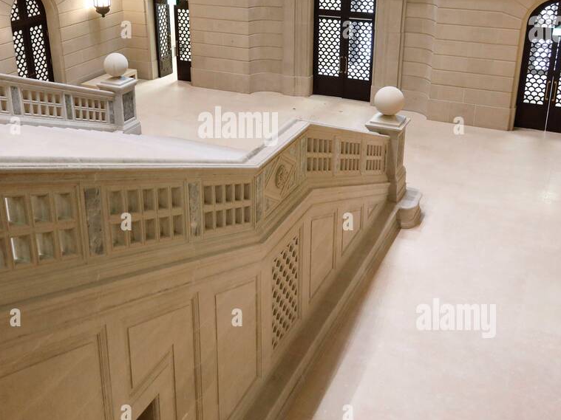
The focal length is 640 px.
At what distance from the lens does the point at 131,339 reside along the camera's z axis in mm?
4676

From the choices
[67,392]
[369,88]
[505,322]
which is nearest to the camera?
[67,392]

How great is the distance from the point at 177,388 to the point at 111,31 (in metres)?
14.0

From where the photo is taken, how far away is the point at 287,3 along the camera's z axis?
15.8 meters

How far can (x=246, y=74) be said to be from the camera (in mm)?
16609

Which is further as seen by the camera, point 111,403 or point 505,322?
point 505,322

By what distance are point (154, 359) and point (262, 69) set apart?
1282cm

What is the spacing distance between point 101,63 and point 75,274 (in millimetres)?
14258

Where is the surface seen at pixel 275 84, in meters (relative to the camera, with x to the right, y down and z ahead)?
(-0.15, -3.37, 16.91)

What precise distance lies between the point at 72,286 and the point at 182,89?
44.8ft

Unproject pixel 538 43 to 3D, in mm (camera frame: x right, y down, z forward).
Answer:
(5562, -3625, 13940)

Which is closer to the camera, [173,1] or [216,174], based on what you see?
[216,174]

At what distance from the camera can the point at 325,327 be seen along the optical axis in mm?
7998

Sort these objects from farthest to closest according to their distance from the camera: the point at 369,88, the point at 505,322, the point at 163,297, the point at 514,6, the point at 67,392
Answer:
the point at 369,88 > the point at 514,6 > the point at 505,322 > the point at 163,297 > the point at 67,392

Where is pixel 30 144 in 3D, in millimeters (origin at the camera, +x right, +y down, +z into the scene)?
(-3411, -893, 8449)

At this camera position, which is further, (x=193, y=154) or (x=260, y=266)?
(x=193, y=154)

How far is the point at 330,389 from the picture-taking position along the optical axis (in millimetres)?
7420

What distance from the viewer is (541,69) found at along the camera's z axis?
46.5 feet

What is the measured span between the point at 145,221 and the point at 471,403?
172 inches

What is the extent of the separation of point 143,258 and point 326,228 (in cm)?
396

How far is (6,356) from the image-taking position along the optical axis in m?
3.63

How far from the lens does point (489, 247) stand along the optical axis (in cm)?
1012

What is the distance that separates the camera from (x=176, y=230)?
16.7 feet
